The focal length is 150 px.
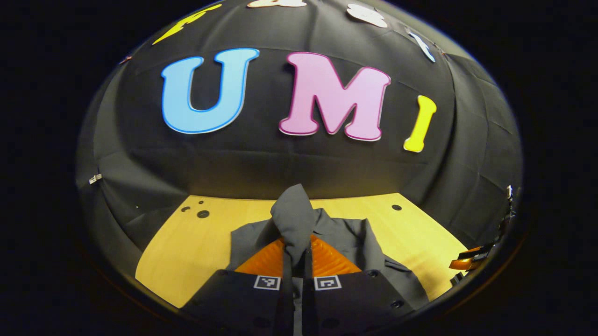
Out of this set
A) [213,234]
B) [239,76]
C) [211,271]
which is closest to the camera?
[211,271]

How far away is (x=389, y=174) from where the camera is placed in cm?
58.4

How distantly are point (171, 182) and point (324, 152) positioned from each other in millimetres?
658

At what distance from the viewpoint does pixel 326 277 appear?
0.065m

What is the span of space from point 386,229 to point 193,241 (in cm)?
66.6

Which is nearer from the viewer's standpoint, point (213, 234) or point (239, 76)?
point (239, 76)

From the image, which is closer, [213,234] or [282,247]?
[282,247]

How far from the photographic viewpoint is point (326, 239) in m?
0.391

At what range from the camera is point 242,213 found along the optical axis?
0.521 meters

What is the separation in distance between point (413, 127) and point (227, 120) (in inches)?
26.84

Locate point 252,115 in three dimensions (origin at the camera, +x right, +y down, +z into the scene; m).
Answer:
(-0.131, -0.183, 0.391)

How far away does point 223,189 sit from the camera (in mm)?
547

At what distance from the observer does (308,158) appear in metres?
0.496

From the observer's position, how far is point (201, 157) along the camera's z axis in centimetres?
43.6

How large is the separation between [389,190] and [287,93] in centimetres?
67.5

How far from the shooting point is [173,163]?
422mm

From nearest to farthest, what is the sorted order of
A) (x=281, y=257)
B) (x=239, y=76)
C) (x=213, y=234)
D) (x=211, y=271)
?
(x=281, y=257), (x=211, y=271), (x=239, y=76), (x=213, y=234)

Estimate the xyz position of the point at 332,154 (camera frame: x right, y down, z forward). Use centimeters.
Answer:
(11.8, -6.4, 49.7)

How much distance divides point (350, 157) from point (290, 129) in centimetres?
24.1

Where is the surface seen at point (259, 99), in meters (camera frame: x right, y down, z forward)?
(-0.108, -0.231, 0.369)

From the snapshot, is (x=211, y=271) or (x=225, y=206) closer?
(x=211, y=271)

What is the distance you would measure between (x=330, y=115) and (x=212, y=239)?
56.9cm

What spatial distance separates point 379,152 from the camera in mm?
507
